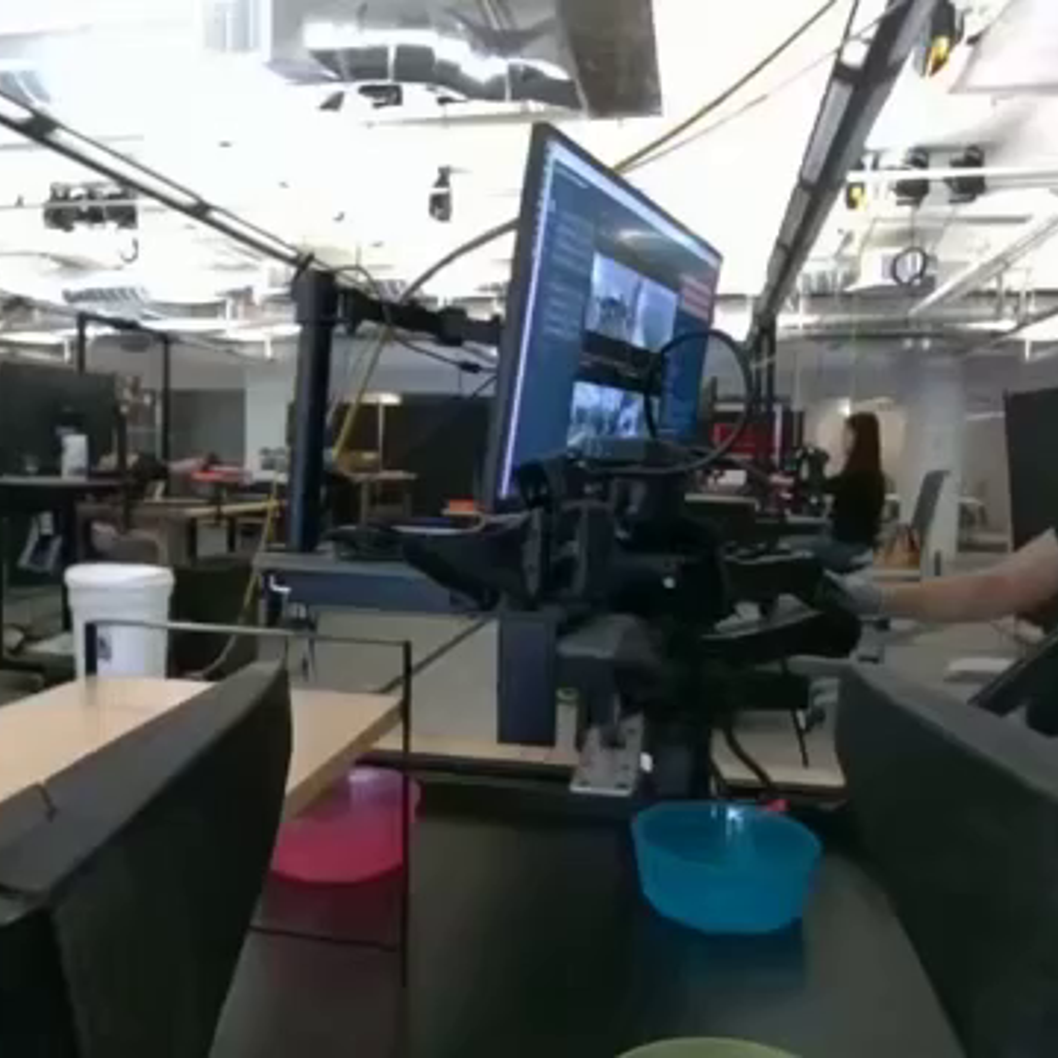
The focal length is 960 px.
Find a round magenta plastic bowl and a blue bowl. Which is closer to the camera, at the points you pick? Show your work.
Round magenta plastic bowl: at (339, 841), depth ≈ 64.4 cm
Blue bowl: at (697, 891), depth ≈ 57.4 cm
Compare the depths: 57.4 < 64.4
Closer: blue bowl
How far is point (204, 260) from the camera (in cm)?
484.3
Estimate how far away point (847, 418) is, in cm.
424.0
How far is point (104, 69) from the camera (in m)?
3.936
